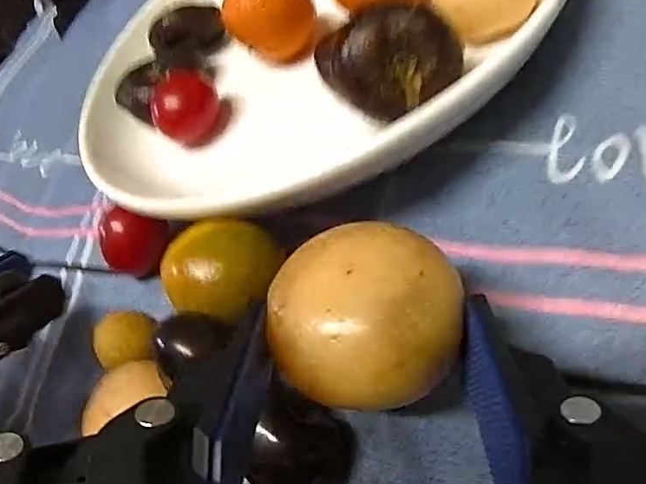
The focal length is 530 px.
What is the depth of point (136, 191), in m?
0.196
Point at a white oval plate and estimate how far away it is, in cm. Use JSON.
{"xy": [292, 143], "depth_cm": 21.0}
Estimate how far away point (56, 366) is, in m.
0.200
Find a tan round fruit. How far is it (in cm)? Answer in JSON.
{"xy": [133, 382], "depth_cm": 14.5}
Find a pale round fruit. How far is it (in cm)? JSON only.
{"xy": [365, 307], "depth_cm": 10.5}
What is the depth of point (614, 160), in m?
0.150
